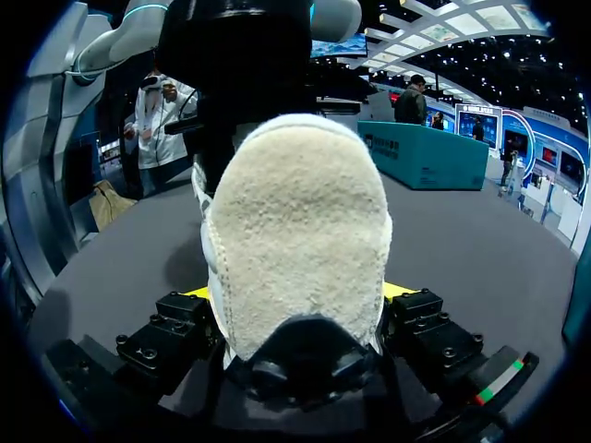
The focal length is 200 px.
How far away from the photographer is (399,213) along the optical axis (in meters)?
0.273

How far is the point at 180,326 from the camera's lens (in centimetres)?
5.5

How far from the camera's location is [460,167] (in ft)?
1.155

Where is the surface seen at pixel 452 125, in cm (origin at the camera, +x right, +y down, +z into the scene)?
(420.6, -239.6, 376.5)

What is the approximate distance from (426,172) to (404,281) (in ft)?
1.013

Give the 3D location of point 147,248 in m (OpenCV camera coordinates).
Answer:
(-0.192, 0.045, 0.188)

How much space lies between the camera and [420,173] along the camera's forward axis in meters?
0.355

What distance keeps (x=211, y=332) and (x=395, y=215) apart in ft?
0.892

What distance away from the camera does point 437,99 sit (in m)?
3.813

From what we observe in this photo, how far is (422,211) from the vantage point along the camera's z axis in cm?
27.6

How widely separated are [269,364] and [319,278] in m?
0.033

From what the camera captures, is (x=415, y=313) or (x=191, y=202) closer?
(x=415, y=313)

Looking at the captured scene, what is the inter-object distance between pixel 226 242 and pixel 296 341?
0.126 ft

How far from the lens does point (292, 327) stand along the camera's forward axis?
5.4cm

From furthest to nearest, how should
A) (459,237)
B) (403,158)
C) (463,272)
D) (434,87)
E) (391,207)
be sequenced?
(434,87), (403,158), (391,207), (459,237), (463,272)

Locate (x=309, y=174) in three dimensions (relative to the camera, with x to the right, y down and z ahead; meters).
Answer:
(0.003, -0.011, 0.057)

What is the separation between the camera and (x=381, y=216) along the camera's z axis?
0.204 ft

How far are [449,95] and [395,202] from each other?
21.098 feet

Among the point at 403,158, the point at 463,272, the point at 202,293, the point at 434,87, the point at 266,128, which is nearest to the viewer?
the point at 266,128

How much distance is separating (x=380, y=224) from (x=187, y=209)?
32.0 centimetres

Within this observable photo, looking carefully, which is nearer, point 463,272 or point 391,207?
point 463,272

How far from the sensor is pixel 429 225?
23.5 cm

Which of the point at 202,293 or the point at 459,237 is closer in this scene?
the point at 202,293
